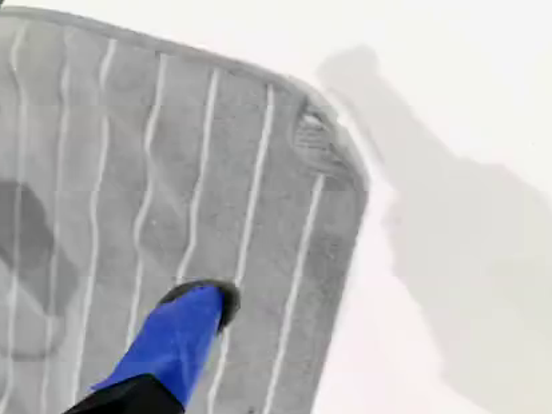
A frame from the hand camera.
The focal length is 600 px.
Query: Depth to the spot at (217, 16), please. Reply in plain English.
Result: 223 mm from the camera.
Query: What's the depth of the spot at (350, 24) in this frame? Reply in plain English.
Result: Roughly 203 mm from the viewpoint.
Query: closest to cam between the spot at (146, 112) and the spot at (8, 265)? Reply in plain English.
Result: The spot at (146, 112) is closest.
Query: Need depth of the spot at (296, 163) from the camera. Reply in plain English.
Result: Somewhere near 220 mm.
